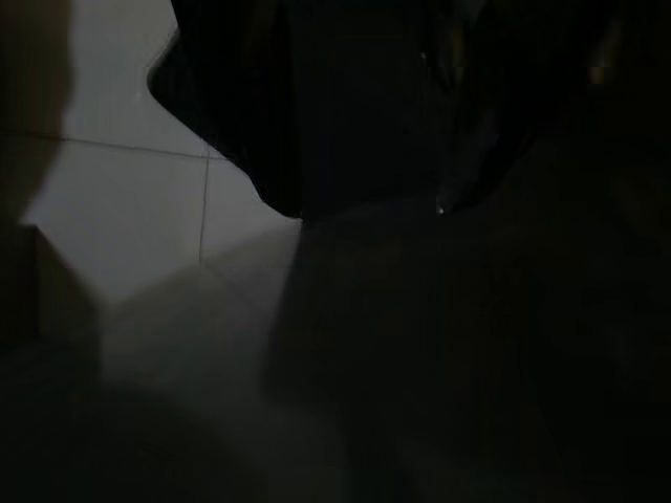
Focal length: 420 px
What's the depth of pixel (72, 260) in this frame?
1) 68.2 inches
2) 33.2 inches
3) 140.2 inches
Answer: 2)
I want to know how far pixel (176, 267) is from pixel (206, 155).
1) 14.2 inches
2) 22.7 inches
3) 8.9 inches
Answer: 3)
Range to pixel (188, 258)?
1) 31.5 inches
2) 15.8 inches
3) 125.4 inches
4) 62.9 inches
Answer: 1)
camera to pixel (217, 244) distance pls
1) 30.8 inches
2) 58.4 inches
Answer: 1)
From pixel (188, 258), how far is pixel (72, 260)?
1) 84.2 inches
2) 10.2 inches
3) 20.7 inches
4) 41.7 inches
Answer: 2)
